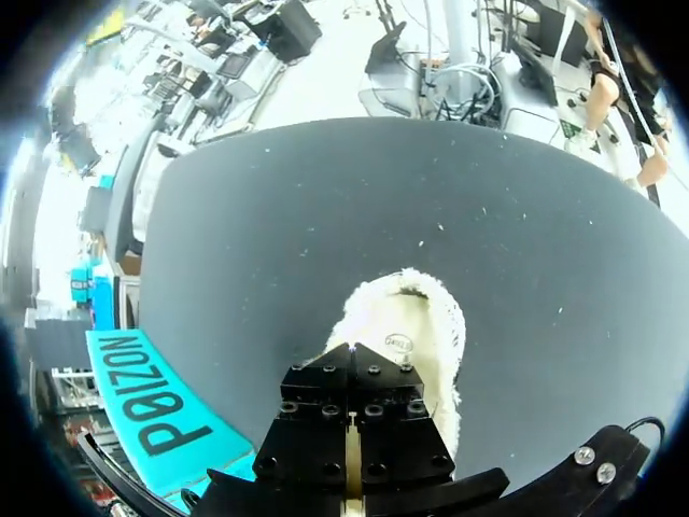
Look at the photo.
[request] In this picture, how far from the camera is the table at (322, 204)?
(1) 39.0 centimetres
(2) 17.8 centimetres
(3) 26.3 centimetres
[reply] (2) 17.8 centimetres
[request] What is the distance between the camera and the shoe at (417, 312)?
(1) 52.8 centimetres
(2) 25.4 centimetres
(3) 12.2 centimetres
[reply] (3) 12.2 centimetres
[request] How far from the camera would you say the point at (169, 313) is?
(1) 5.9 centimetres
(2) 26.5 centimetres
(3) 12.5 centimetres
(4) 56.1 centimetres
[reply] (2) 26.5 centimetres
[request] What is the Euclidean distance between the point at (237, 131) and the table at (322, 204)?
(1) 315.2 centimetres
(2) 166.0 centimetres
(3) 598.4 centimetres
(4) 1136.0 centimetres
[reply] (2) 166.0 centimetres
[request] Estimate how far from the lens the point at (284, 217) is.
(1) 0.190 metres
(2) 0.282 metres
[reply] (1) 0.190 metres
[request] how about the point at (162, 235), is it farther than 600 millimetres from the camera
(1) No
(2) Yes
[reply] (1) No
